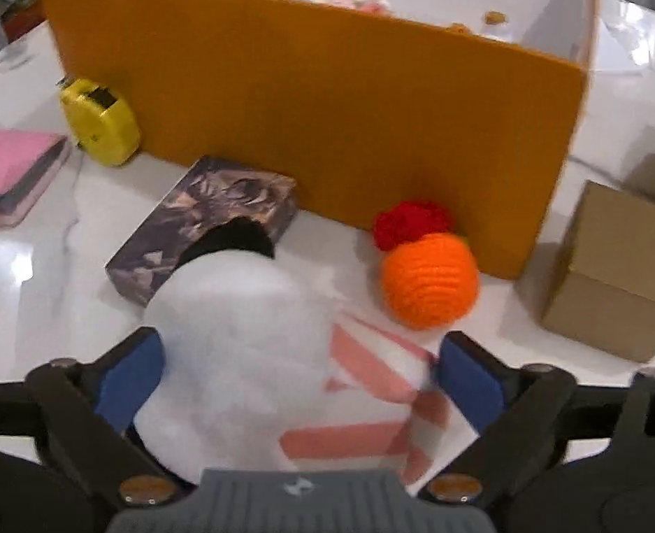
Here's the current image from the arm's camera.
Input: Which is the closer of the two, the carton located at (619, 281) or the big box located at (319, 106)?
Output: carton
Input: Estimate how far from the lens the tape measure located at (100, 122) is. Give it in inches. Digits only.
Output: 10.6
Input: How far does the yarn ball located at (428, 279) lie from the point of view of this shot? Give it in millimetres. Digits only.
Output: 203
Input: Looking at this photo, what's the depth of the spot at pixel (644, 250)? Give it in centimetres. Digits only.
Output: 19.4
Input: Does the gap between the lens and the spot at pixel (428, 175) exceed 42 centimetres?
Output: No.
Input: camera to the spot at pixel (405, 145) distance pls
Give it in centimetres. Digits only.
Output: 21.1
